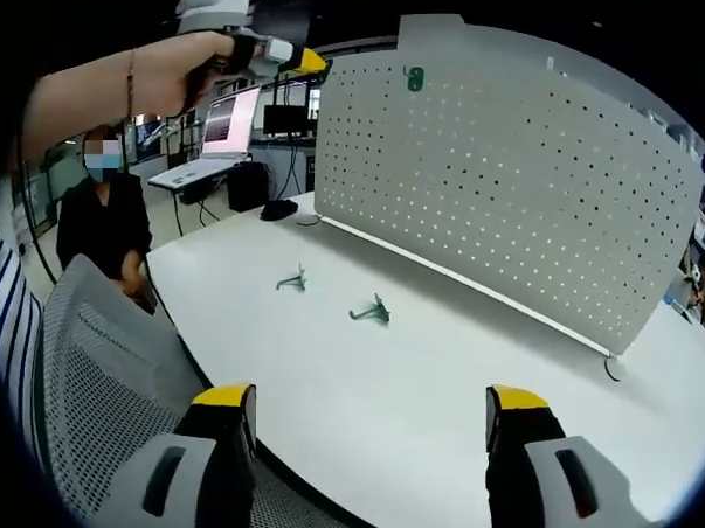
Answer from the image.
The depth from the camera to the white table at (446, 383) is 0.228m.
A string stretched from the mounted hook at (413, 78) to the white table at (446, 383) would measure 0.431m.
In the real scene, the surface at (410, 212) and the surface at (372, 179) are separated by 0.096m, point to point.
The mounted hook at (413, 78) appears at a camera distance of 0.302m.
